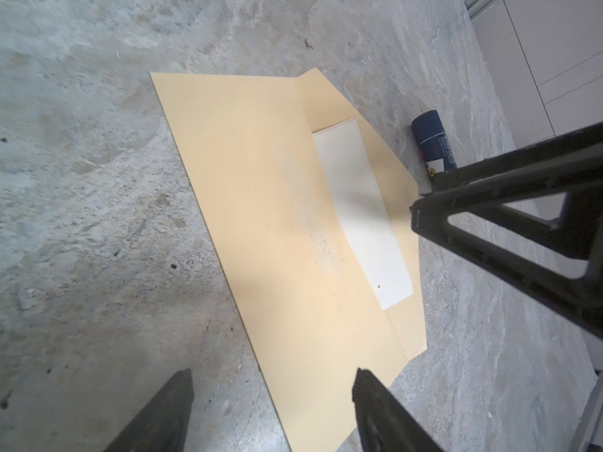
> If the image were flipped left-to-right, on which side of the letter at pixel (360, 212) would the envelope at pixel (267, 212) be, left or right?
right
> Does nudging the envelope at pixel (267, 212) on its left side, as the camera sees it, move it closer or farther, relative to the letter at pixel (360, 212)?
closer
